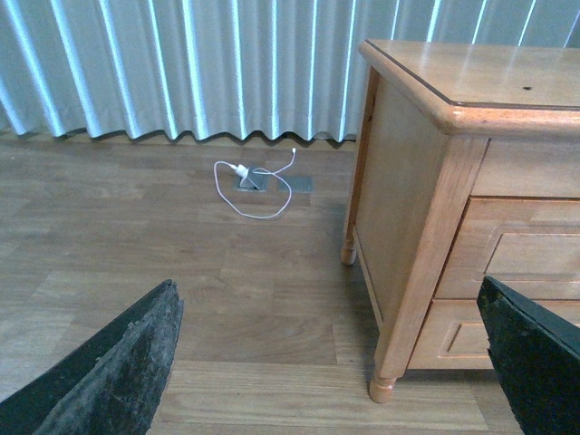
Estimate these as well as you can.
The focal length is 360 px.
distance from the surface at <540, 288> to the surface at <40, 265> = 103.0 centimetres
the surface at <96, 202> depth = 112.6 centimetres
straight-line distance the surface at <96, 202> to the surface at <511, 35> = 153.1 centimetres
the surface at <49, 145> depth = 146.7 centimetres
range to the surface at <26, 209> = 107.8 centimetres
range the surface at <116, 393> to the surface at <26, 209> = 125.9 centimetres
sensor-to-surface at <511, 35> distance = 128.1 centimetres
